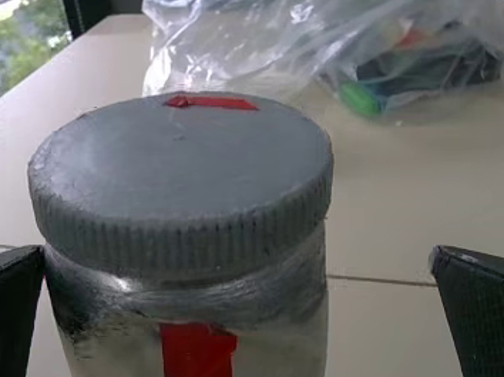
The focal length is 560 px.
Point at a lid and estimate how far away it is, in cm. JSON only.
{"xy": [170, 185], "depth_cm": 7.8}
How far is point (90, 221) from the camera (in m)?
0.07
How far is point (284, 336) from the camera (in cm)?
8.1
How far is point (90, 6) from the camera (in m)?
0.72
